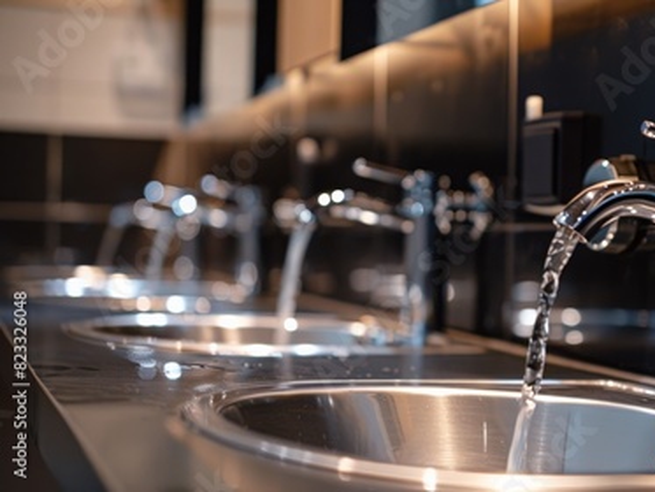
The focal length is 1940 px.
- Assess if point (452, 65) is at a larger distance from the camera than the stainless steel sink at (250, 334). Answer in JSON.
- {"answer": false}
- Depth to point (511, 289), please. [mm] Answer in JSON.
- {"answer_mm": 1652}
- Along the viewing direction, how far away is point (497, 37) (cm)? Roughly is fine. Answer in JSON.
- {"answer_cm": 168}
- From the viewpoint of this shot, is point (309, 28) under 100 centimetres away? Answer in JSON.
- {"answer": false}
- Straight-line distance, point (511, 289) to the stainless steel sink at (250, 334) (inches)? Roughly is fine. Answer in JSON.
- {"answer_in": 20}
